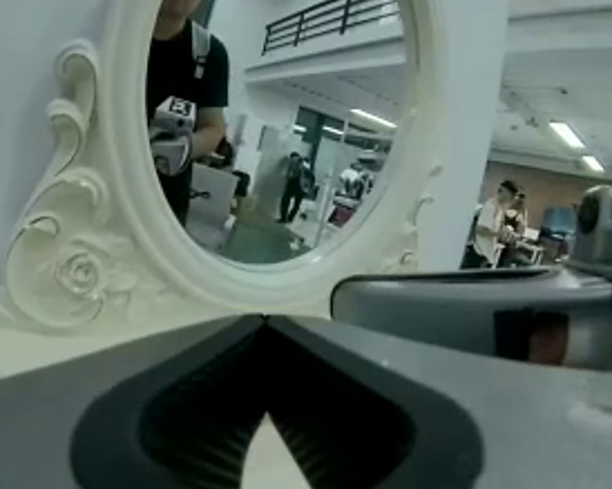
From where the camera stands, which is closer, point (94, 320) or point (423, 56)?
point (94, 320)

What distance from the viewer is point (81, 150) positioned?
288 mm

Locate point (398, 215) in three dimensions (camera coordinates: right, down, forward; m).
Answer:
(0.163, -0.047, 0.592)

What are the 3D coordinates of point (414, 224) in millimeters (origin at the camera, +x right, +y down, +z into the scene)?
(201, -33, 626)

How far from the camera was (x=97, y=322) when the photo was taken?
0.37 m

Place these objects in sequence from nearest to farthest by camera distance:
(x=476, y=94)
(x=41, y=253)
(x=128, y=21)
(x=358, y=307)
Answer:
(x=358, y=307) < (x=128, y=21) < (x=41, y=253) < (x=476, y=94)

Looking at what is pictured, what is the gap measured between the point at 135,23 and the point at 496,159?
6.24 meters

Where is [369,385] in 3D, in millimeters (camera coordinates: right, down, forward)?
(14, 32, 77)

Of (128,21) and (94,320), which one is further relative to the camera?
(94,320)

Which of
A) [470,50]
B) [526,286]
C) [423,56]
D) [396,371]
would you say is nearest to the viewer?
[396,371]

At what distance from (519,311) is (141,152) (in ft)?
1.11

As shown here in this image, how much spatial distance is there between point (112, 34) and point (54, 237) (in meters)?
0.22

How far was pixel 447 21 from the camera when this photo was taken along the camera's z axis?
546 mm

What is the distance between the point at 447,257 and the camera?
2.836 feet

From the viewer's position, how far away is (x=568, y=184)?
15.556ft

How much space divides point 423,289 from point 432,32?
1.809 ft

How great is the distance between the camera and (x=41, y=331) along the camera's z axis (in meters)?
0.33

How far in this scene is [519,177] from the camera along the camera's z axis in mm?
5263

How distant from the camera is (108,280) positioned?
0.35 metres

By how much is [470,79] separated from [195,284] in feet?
2.33

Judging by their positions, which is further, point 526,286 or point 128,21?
point 128,21

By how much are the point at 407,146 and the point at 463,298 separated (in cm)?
52.2

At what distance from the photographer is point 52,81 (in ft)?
0.90
